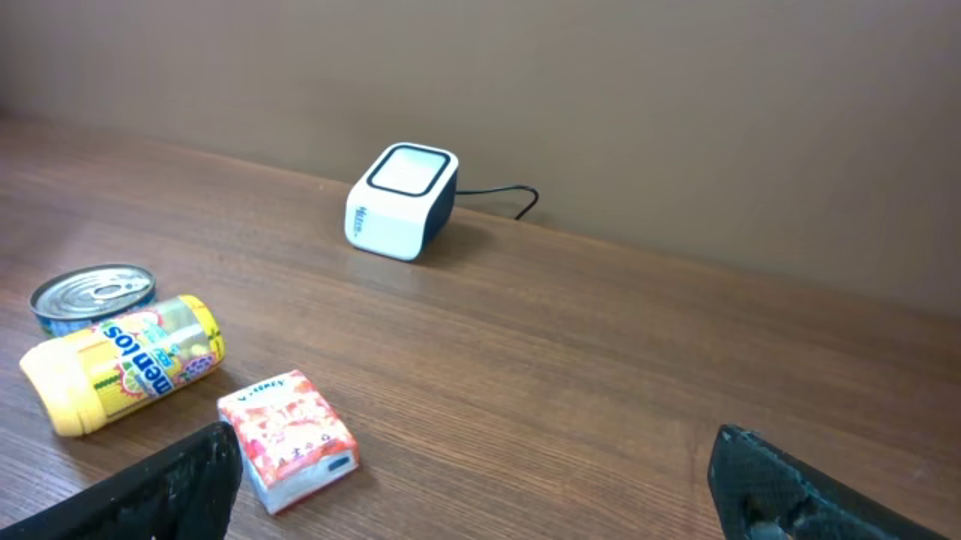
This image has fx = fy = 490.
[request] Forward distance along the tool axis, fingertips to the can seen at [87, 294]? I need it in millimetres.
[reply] Approximately 237 millimetres
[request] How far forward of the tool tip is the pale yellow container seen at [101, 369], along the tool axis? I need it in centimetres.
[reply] Approximately 14.9 centimetres
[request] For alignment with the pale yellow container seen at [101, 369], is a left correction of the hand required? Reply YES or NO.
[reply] YES
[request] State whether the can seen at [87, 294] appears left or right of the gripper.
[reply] Left
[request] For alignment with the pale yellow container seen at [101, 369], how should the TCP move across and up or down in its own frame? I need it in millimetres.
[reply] 211 millimetres to the left; 93 millimetres down
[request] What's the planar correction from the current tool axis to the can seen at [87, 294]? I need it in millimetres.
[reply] 284 millimetres to the left; 92 millimetres down
